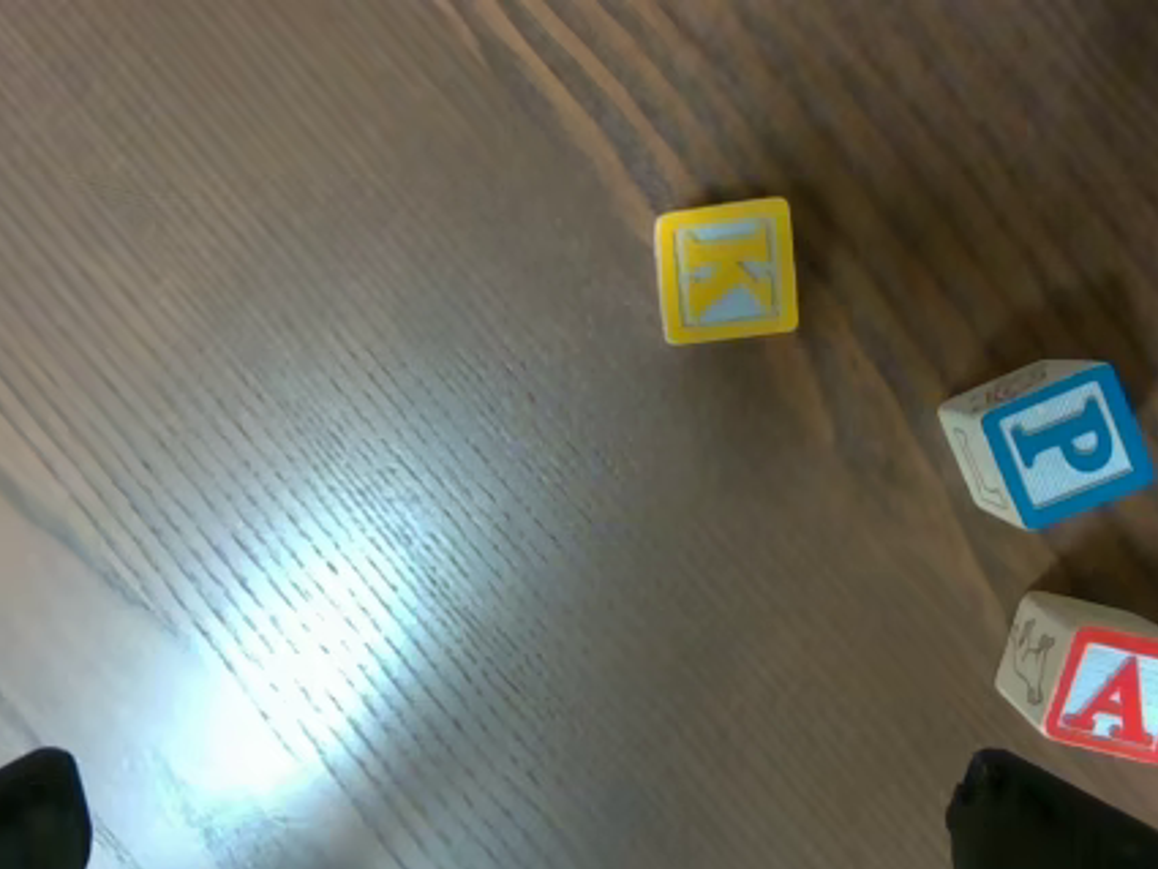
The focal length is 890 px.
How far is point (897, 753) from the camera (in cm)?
24.5
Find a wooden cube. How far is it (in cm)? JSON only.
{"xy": [1099, 676], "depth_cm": 20.5}
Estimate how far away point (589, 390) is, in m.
0.24
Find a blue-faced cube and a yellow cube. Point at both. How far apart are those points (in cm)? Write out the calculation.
Blue-faced cube: at (1039, 426), depth ≈ 19.8 cm
Yellow cube: at (726, 243), depth ≈ 20.1 cm
Offset across the image ≈ 8.1 cm
Depth offset = 20.1 − 19.8 = 0.3 cm
Straight-line distance = √(offset across the image² + depth offset²) = √(8.1² + 0.3²) = 8.1 cm
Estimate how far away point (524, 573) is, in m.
0.25
